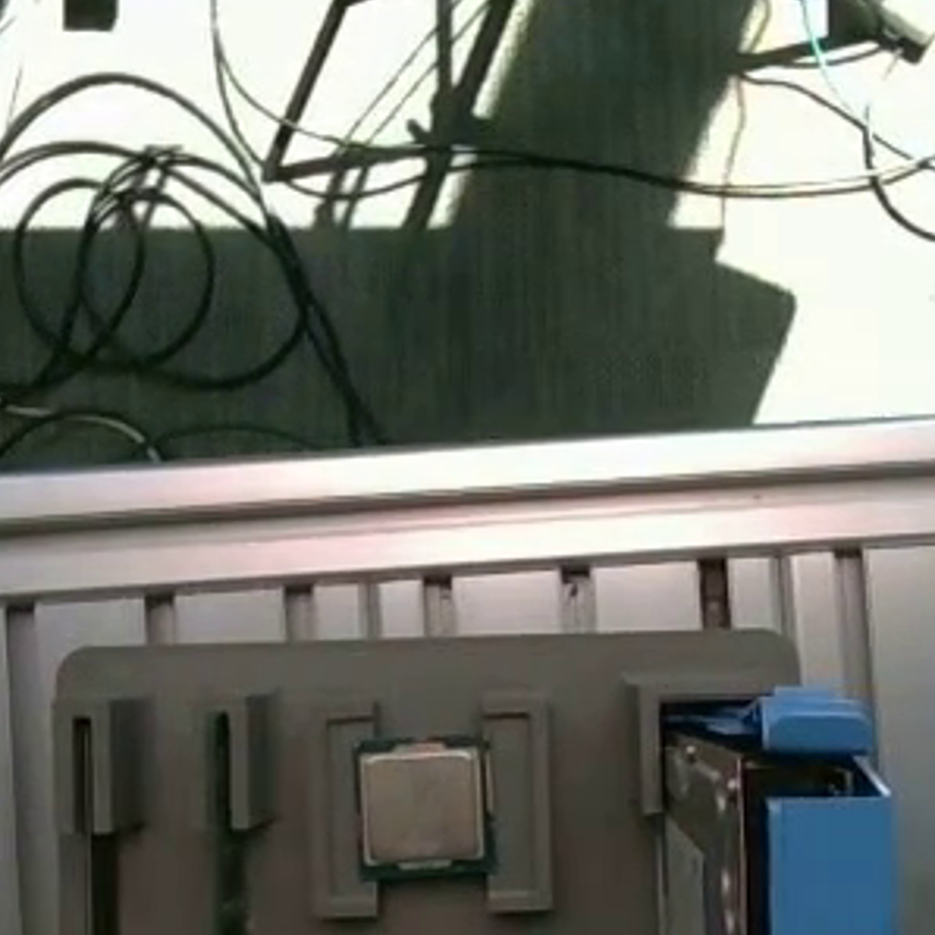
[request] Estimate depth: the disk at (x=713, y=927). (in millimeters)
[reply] From the viewpoint of this photo, the disk at (x=713, y=927) is 229 mm away.
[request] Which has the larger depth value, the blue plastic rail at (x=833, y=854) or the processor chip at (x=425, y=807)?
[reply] Of the blue plastic rail at (x=833, y=854) and the processor chip at (x=425, y=807), the camera is farther from the processor chip.
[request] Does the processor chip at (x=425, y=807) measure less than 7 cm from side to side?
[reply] yes
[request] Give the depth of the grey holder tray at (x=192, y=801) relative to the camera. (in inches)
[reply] The range from the camera to the grey holder tray at (x=192, y=801) is 12.8 in.
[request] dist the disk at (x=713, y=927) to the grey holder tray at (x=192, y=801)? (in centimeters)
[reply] In the real scene, the disk at (x=713, y=927) and the grey holder tray at (x=192, y=801) are separated by 16.1 cm, point to point.
